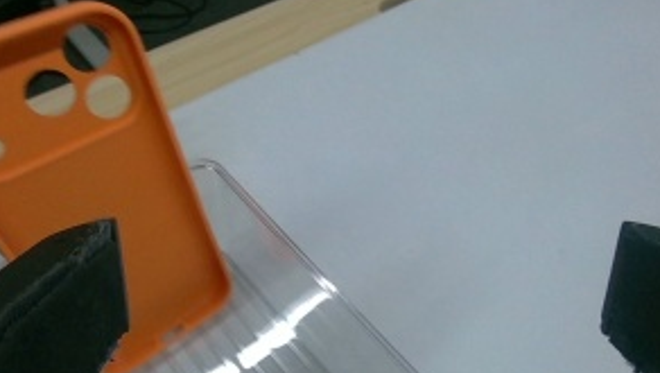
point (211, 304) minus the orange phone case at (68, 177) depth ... 2.7 inches
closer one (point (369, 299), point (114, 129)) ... point (114, 129)
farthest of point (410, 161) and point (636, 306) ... point (410, 161)
